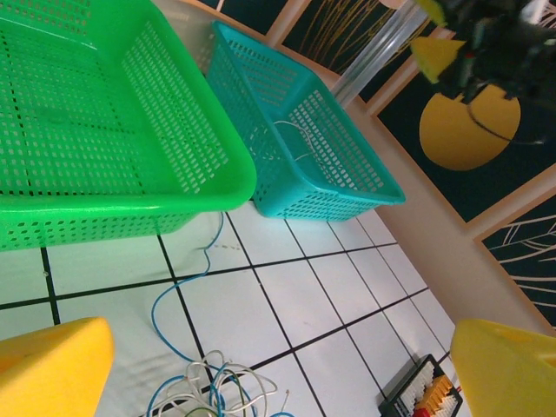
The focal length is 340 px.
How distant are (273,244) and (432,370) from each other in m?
0.267

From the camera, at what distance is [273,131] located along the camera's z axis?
15.93 inches

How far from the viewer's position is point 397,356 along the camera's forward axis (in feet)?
1.483

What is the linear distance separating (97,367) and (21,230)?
0.182 meters

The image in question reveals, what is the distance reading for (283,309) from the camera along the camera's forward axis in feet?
1.255

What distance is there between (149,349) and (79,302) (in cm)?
6.4

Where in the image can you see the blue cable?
(182, 281)

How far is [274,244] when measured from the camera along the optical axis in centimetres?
44.4

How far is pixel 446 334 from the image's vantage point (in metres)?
0.569

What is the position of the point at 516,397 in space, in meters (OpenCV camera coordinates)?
(0.050, 0.039, 0.071)

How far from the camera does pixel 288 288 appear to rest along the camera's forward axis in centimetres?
40.9

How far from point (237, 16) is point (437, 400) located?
63.0cm

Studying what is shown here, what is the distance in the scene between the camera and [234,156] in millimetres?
344

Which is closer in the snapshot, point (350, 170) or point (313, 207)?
point (313, 207)

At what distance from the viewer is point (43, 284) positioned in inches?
9.89

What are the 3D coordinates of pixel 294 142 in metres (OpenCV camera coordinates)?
(0.036, -0.131, 0.666)

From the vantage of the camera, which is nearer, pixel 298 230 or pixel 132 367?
pixel 132 367
